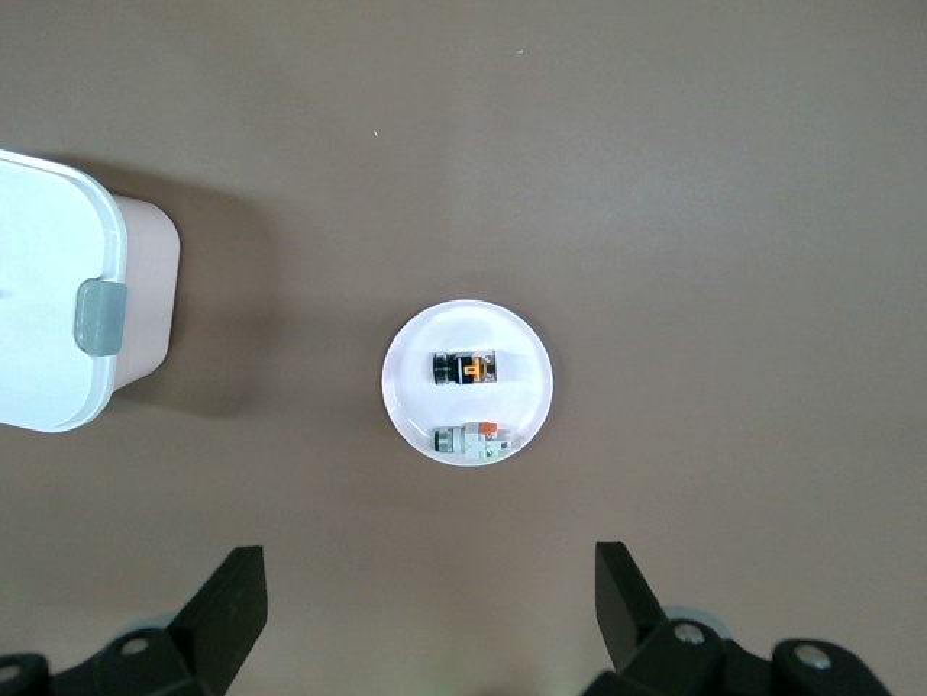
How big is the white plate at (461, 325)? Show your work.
True span ≈ 18.4 cm
Edges: (383, 383), (552, 383)
Span in the image = 552 - 383 = 169 px
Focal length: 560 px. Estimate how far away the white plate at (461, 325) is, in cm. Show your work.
Distance from the camera = focal length * true span / span in the image = 560 * 18.4 / 169 = 61.0 cm
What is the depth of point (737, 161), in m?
0.561
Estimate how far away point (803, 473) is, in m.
0.611
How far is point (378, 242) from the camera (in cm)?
60.3
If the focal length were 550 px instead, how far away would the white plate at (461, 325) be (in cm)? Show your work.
Distance from the camera = focal length * true span / span in the image = 550 * 18.4 / 169 = 59.9 cm
